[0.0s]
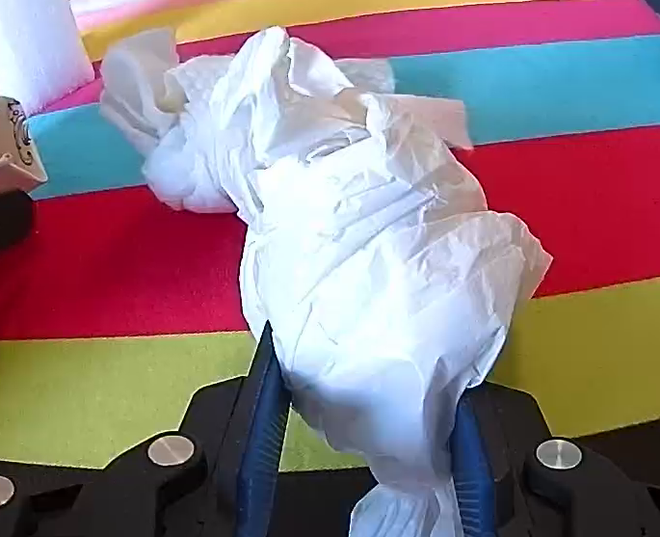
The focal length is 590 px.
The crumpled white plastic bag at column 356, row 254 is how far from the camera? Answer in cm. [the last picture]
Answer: Approx. 9.9 cm.
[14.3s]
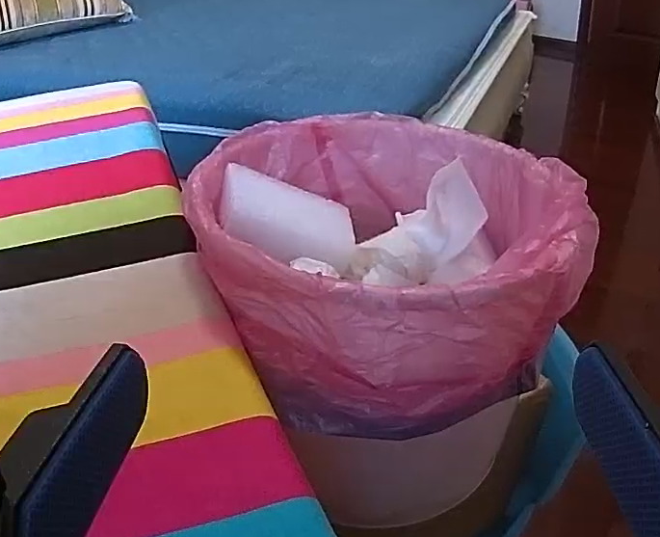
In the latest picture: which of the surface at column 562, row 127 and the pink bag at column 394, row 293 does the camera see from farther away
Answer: The surface at column 562, row 127.
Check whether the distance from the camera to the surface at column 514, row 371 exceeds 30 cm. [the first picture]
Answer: No.
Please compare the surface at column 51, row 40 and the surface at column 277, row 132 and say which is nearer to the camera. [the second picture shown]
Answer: The surface at column 277, row 132.
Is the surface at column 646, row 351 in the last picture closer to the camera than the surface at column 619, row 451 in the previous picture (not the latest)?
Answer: No.
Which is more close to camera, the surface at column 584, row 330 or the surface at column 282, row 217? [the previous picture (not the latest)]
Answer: The surface at column 282, row 217.
